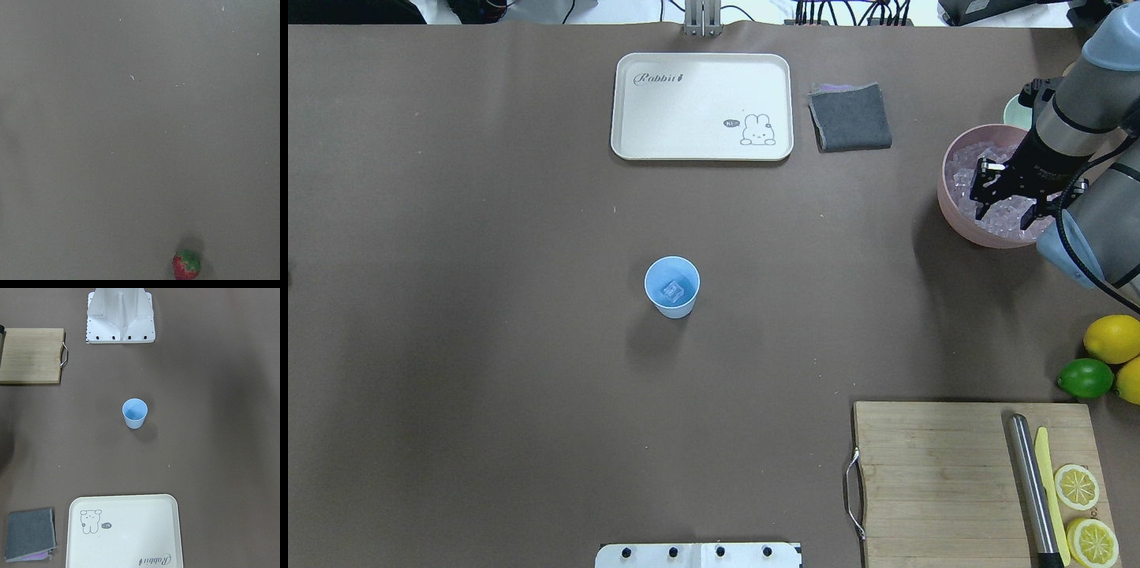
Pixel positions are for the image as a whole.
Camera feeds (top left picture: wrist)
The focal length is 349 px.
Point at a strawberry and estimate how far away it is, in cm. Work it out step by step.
Position in the image: (186, 265)
Endpoints: (172, 262), (201, 262)
Span in pixels = 201 - 172 = 29 px
Actual span ≈ 3.3 cm
Depth = focal length × actual span / span in pixels = 349 × 3.3 / 29 = 39.7 cm
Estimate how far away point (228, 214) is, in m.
0.427
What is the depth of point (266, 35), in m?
0.484
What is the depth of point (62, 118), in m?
0.459
